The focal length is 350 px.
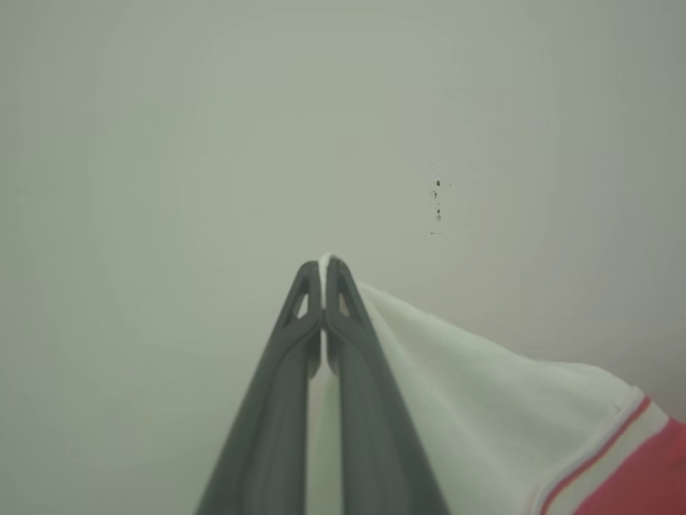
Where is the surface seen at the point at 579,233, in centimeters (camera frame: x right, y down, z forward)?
(22.7, -2.3, 33.6)

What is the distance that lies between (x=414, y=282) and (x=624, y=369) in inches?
9.04

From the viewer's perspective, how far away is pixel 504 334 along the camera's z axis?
0.346 meters

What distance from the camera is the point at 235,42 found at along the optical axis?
40.6cm

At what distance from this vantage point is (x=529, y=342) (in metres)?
0.345

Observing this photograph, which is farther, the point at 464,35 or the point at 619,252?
the point at 464,35

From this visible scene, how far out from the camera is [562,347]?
345 mm

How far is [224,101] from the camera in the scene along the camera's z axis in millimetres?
407

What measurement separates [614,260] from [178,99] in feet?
1.640

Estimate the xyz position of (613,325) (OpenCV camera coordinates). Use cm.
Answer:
(26.5, 6.7, 34.3)

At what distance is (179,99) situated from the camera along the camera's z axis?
0.402 metres

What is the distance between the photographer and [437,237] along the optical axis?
1.123 feet

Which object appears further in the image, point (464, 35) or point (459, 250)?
point (464, 35)

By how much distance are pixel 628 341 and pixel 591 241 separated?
0.353 feet

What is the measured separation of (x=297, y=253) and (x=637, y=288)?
1.109ft

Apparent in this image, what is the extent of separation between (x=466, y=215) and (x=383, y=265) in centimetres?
9.3

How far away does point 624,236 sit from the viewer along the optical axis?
33.5 cm

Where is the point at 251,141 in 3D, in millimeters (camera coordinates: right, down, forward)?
(-108, -138, 408)

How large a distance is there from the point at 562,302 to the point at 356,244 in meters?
0.207

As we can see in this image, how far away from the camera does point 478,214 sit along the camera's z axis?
34.1cm
